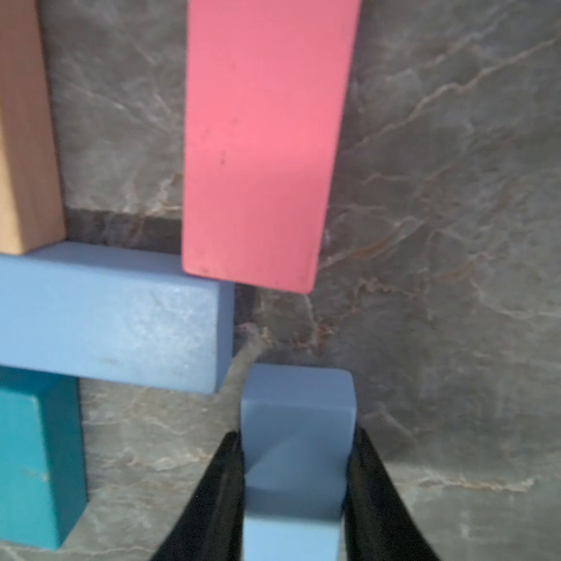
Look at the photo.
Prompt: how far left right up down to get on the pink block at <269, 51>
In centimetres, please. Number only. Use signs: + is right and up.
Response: -0.4, +9.6

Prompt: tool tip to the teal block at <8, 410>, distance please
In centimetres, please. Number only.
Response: 7.9

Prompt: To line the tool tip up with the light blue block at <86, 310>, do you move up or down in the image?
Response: up

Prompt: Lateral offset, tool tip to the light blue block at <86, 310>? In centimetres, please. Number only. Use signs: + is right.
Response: -4.8

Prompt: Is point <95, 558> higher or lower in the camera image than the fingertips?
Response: lower

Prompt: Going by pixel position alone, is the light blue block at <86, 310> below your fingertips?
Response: no

